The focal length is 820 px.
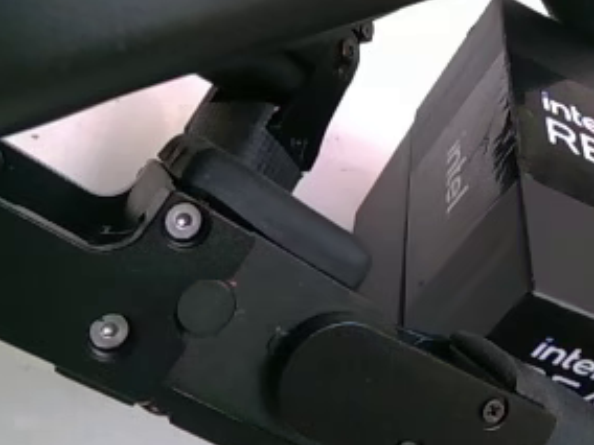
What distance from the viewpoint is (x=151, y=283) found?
8.3 centimetres

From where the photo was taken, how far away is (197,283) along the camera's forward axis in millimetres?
84

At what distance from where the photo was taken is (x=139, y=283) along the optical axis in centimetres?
8.3

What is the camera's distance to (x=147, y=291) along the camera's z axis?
83 mm
